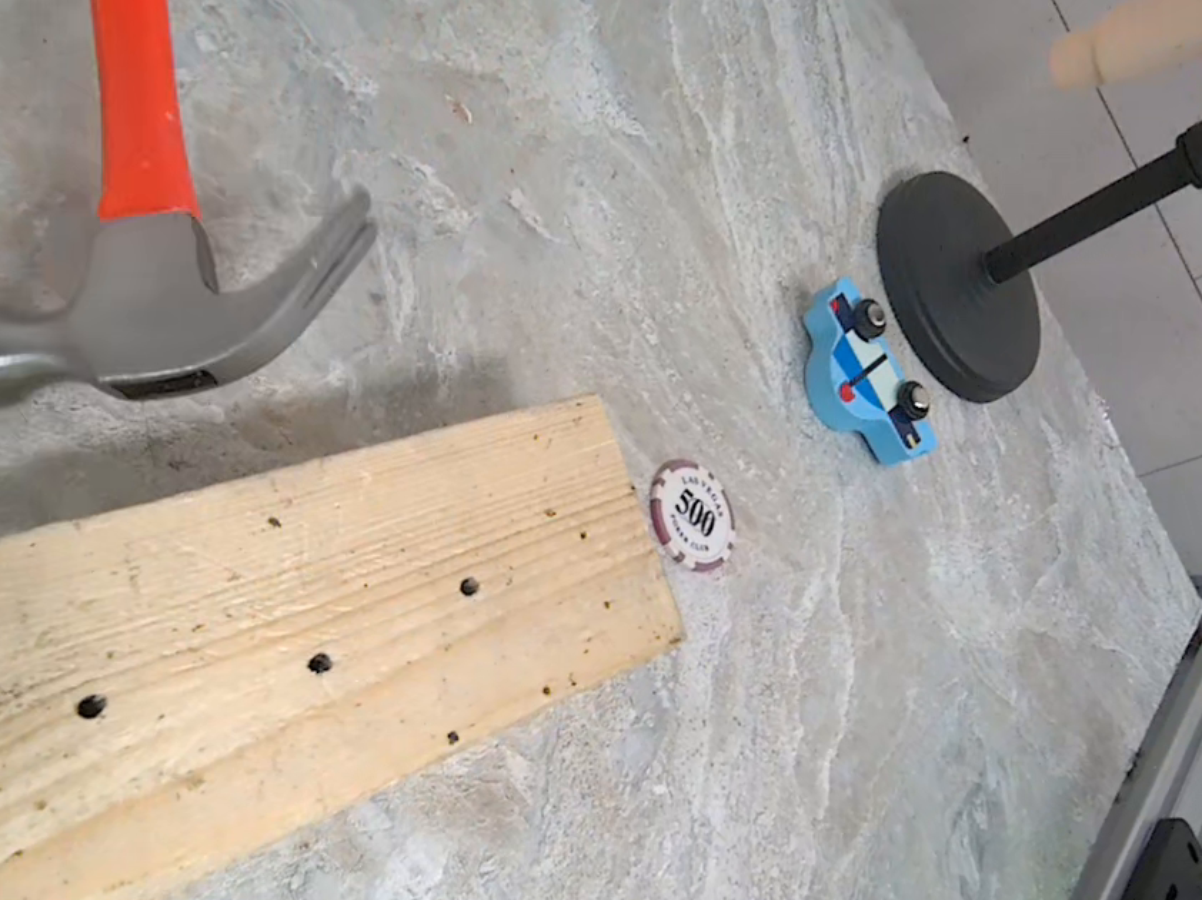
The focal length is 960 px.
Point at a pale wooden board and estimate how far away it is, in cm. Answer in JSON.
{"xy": [174, 605], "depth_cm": 21.0}
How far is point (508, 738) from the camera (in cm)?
29.3
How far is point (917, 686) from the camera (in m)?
0.401
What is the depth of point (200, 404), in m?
0.264
